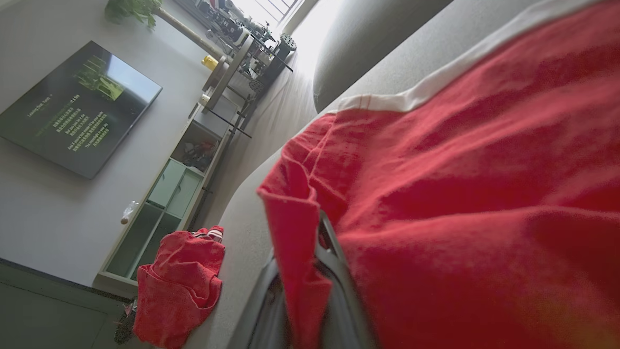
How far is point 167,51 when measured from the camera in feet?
10.016

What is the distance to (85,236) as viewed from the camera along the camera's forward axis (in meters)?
1.829

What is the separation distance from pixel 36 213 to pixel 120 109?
109.9 centimetres

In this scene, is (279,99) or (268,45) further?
(268,45)

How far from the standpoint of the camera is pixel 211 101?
221.7 cm

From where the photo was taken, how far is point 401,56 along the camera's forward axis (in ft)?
0.841

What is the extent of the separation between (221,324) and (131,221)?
6.554ft

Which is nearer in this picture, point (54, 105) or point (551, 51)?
point (551, 51)

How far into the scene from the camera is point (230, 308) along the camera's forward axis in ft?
0.857

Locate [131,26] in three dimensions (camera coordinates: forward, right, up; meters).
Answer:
(2.869, -1.966, 1.632)

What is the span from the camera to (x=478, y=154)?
4.71 inches

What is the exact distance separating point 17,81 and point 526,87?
3.110 meters

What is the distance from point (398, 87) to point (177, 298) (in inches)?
13.76

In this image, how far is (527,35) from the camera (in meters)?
0.139

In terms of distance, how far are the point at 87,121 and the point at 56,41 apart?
890 millimetres

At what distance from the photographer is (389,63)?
0.877 ft

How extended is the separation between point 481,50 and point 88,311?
3545 mm

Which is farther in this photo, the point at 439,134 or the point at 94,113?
the point at 94,113

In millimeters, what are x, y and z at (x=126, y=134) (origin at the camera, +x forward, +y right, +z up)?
(2294, -1643, 357)

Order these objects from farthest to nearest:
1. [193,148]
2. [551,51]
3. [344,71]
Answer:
[193,148] > [344,71] > [551,51]

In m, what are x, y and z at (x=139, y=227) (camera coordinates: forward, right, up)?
(1.924, -1.318, -0.409)

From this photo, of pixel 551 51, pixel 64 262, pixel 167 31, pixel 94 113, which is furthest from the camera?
pixel 167 31

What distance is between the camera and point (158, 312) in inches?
12.76
